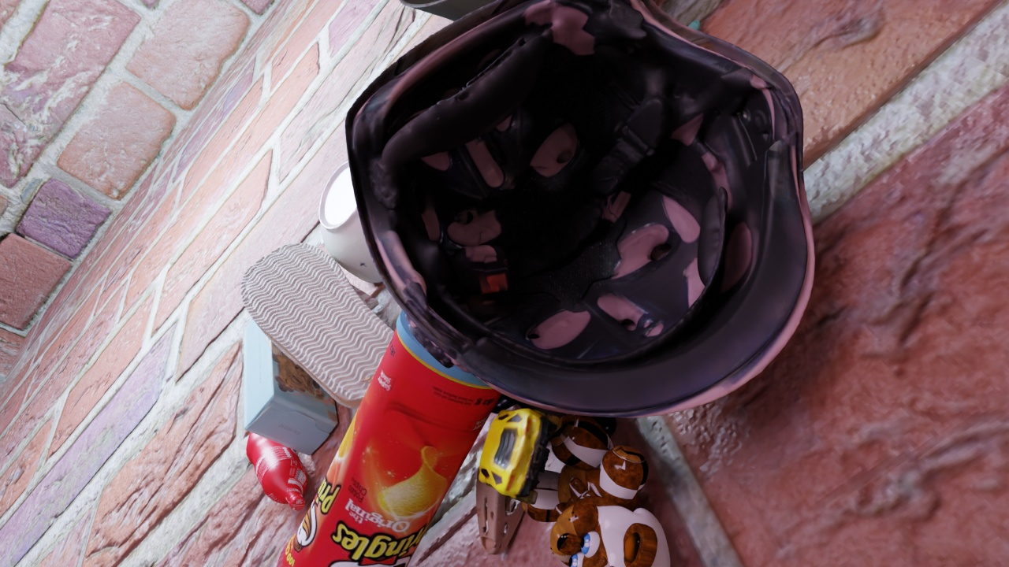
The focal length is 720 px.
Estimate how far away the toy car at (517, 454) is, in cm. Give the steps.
Endpoints: (529, 408), (502, 495)
Physical span ≈ 5.2 cm
Apparent span = √((529 − 502)² + (495 − 408)²) = 91 px
Depth = focal length × physical span ÷ apparent span = 720 × 5.2 ÷ 91 = 41.1 cm
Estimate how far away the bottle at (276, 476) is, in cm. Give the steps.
Endpoints: (260, 435), (297, 510)
Physical span ≈ 8.1 cm
Apparent span = √((297 − 260)² + (510 − 435)²) = 84 px
Depth = focal length × physical span ÷ apparent span = 720 × 8.1 ÷ 84 = 69.4 cm
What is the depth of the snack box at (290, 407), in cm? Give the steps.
Endpoints: (243, 335), (336, 426)
Physical span ≈ 13.5 cm
Apparent span = √((336 − 243)² + (426 − 335)²) = 130 px
Depth = focal length × physical span ÷ apparent span = 720 × 13.5 ÷ 130 = 74.8 cm
